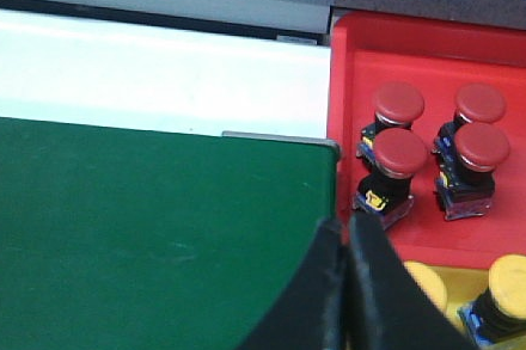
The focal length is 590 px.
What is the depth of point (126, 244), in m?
0.33
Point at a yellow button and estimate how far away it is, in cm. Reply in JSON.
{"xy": [518, 280], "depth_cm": 33.9}
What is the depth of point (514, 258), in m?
0.35
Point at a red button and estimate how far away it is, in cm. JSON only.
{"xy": [401, 152], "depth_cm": 39.1}
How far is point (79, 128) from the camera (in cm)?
37.8
